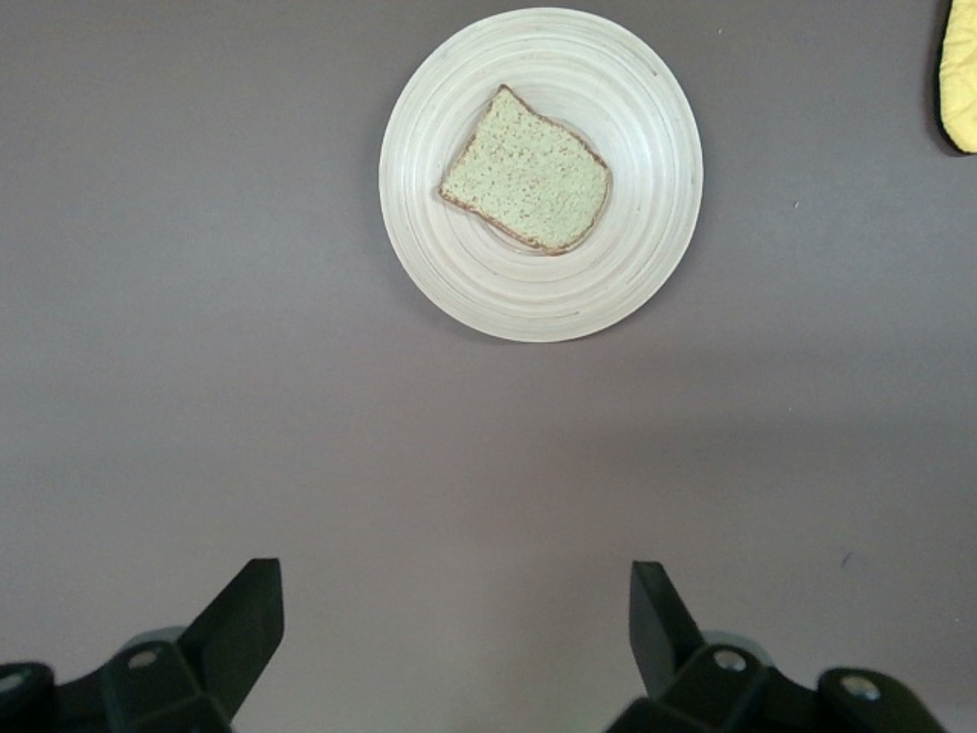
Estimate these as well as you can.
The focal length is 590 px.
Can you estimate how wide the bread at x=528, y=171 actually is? I'd estimate 13.9 centimetres.
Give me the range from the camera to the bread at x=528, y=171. Somewhere near 55.6 centimetres.
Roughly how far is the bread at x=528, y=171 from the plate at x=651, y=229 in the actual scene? About 12.8 centimetres, straight-line.
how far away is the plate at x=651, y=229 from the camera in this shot 56.2 centimetres.
